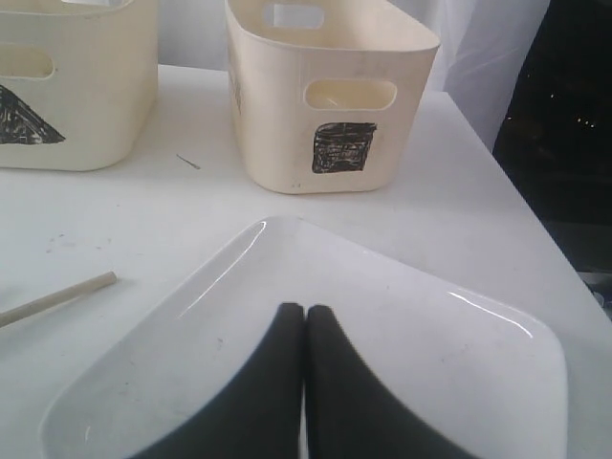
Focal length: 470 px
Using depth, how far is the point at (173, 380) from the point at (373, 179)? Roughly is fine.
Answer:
25 cm
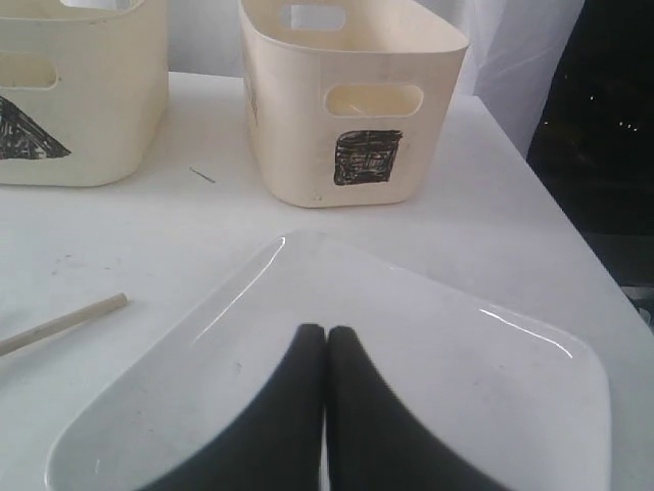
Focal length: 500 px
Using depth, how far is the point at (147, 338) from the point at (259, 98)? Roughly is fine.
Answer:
19 cm
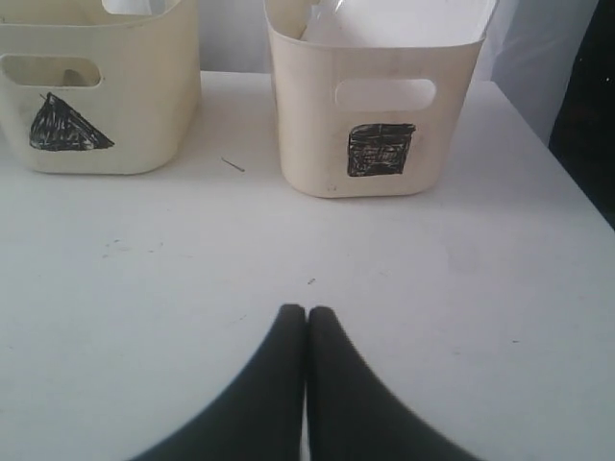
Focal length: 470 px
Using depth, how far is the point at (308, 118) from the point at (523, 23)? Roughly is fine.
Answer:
45 cm
